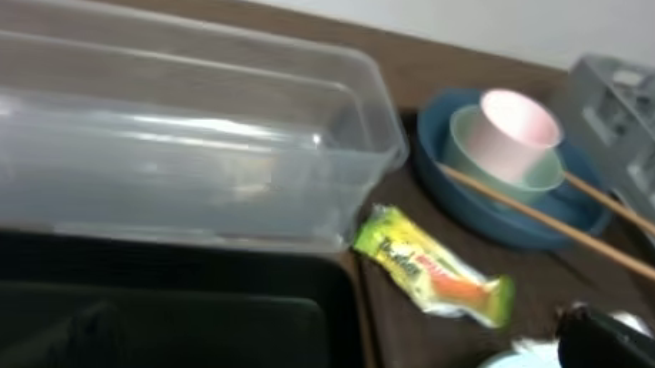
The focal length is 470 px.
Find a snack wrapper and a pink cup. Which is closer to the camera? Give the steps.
Snack wrapper: pixel (443, 284), depth ≈ 37.2 cm
Pink cup: pixel (525, 123), depth ≈ 43.7 cm
Comparison: 37.2 < 43.7
Answer: snack wrapper
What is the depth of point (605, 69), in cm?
58.9
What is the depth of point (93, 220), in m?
0.312
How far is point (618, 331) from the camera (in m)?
0.078
